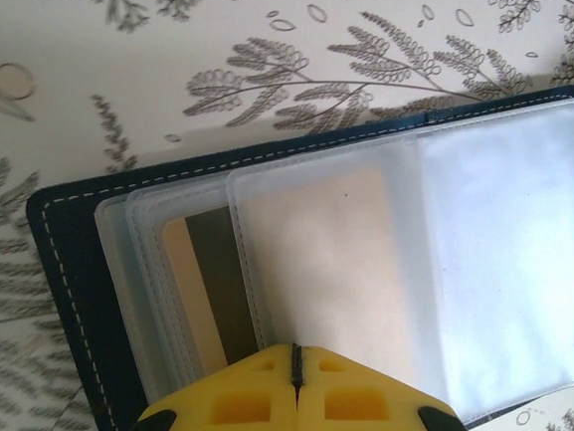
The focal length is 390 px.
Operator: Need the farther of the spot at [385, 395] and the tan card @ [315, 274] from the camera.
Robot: The tan card @ [315, 274].
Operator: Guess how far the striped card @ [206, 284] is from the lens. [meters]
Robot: 0.089m.
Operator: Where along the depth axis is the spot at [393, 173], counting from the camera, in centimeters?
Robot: 10.0cm.
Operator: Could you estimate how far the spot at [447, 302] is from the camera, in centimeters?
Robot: 11.0cm.
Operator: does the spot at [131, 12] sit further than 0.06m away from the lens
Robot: Yes.
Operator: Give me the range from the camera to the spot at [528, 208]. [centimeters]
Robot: 11.4cm.
